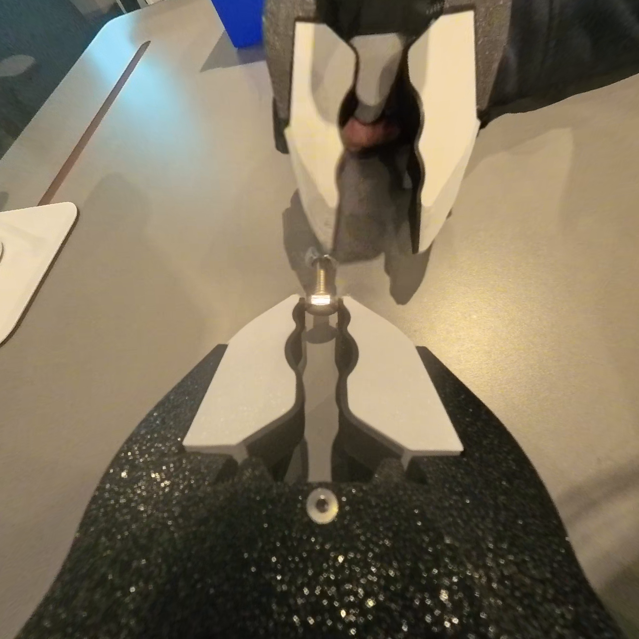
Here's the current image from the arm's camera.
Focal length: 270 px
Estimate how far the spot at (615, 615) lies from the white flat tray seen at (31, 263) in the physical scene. 44.6 cm
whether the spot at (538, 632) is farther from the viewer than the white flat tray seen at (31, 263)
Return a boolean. false
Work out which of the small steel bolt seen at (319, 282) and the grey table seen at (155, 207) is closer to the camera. the small steel bolt
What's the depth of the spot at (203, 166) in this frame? 25.9 cm
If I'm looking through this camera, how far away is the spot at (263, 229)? 20.7 cm
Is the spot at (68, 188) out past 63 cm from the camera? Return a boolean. false
